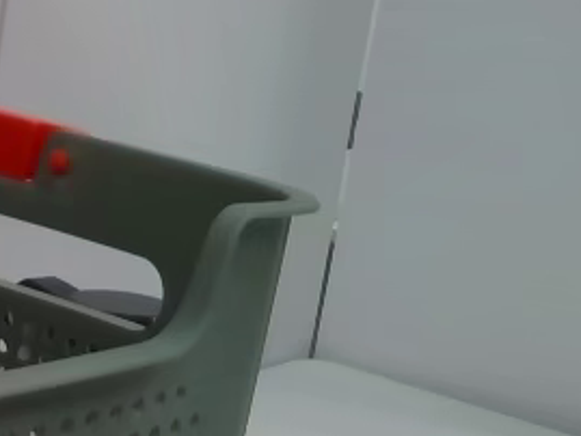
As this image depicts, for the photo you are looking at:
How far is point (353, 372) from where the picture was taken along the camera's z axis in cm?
98.6

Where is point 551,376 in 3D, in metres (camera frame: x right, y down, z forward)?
(0.186, 0.114, 0.928)

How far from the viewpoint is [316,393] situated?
91.3 centimetres

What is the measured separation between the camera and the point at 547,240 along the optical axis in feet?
3.027

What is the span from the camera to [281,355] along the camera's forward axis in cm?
97.9

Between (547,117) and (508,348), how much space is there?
16.9 cm

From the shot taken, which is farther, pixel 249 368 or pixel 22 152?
pixel 22 152

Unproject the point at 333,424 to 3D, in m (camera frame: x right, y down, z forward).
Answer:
(0.028, 0.134, 0.850)

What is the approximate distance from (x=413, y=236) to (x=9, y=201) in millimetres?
510

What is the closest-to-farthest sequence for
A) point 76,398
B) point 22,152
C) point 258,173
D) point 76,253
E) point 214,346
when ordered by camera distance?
point 76,398, point 214,346, point 22,152, point 76,253, point 258,173

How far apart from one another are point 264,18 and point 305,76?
7.4 centimetres

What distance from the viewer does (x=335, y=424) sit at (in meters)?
0.850

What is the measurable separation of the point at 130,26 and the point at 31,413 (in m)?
0.441

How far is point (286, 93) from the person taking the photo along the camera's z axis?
88.4 centimetres

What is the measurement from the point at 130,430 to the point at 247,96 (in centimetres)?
51.5

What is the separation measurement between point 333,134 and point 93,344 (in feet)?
1.677

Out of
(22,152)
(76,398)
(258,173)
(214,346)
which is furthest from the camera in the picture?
(258,173)

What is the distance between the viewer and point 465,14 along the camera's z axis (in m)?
0.938

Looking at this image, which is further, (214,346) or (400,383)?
(400,383)

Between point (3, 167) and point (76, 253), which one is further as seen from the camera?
point (76, 253)

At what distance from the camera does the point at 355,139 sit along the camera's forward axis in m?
0.984

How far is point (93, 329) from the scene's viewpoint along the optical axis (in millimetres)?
471

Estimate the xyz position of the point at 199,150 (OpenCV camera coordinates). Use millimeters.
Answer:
(-55, -42, 812)
